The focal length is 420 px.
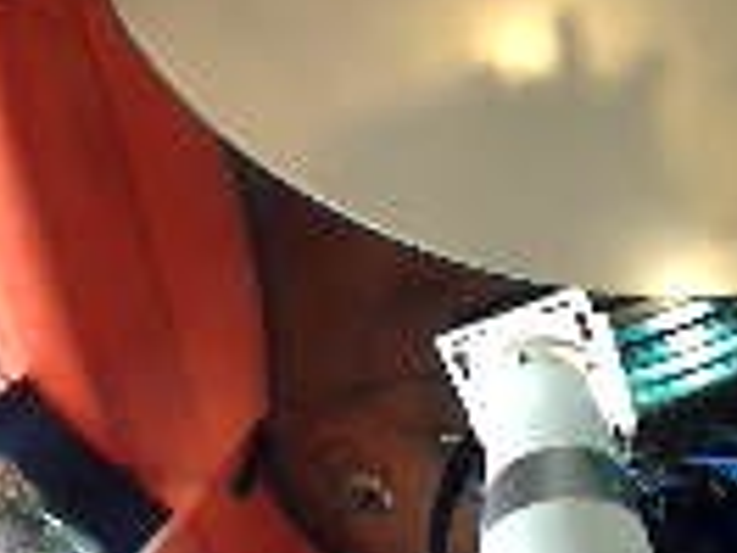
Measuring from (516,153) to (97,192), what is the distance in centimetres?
70.1

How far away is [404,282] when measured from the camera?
1.064 m

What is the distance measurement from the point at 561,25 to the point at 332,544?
179.8cm

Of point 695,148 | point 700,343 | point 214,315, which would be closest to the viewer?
point 695,148

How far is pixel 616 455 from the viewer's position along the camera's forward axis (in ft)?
0.707

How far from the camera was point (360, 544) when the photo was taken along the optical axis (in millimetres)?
1460

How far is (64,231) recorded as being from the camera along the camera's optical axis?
23.09 inches

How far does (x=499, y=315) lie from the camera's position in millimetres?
328

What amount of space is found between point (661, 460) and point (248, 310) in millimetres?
1013

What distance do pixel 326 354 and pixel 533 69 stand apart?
1.067 meters

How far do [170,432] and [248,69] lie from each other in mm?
779

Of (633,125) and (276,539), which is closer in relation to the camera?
(633,125)

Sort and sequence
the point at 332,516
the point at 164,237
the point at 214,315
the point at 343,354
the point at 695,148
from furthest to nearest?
1. the point at 332,516
2. the point at 343,354
3. the point at 214,315
4. the point at 164,237
5. the point at 695,148

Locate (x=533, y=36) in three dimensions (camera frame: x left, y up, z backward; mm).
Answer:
(-91, 137, -203)

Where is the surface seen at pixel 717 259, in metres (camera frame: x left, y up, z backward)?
(-0.216, 0.010, -0.207)

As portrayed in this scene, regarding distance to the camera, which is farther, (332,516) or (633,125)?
(332,516)

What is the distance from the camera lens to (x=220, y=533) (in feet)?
3.608

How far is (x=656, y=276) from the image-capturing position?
0.222 m

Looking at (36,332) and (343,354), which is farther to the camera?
(343,354)

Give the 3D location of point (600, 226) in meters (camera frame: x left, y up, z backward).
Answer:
(-0.137, 0.030, -0.224)

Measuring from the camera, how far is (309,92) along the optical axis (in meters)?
0.247

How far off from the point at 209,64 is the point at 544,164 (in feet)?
0.749

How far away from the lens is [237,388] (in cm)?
107.2
